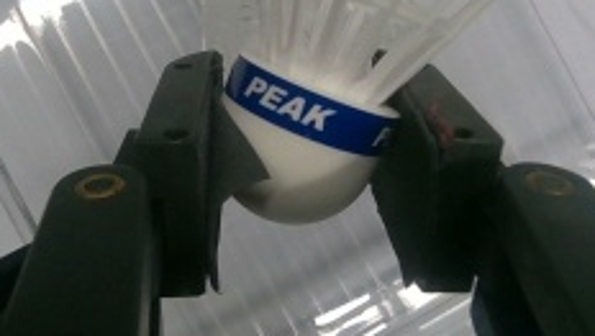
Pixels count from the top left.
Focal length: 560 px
From this vantage point, how far off is the bin at pixel column 124, row 29? 6.9 inches
From this vantage point, how far off is pixel column 203, row 75? 4.0 inches
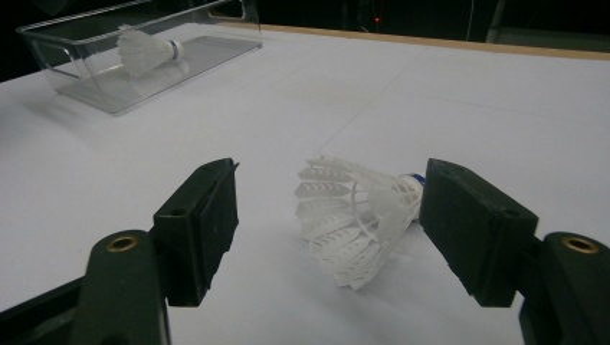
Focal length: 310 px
From this vantage point, how far off is pixel column 222, row 308? 6.0 inches
From this vantage point, how far off is pixel column 301, row 91? 13.4 inches
